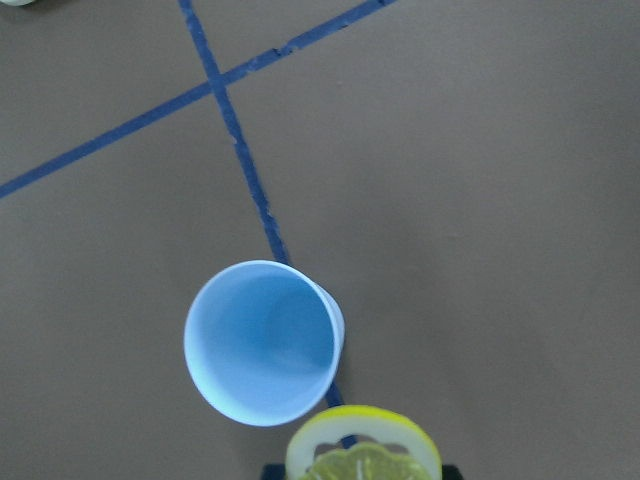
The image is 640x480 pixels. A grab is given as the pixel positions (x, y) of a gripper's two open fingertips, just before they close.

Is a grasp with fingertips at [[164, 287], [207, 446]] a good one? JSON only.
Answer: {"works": false, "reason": "slips"}

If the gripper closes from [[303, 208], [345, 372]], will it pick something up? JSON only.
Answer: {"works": false, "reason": "finger_hits_object"}

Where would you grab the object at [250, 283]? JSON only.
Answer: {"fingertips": [[292, 258], [304, 399]]}

